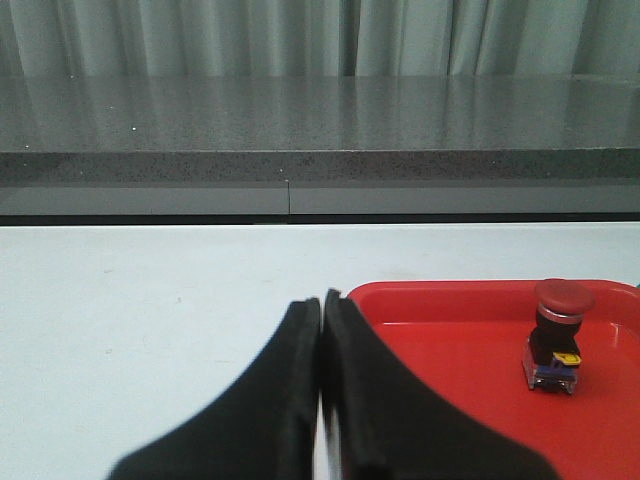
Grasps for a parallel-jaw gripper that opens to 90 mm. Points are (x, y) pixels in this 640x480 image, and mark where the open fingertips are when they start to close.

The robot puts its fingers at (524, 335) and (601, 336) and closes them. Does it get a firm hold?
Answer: Yes

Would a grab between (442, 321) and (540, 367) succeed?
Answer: No

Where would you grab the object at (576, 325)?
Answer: [[518, 329], [599, 329]]

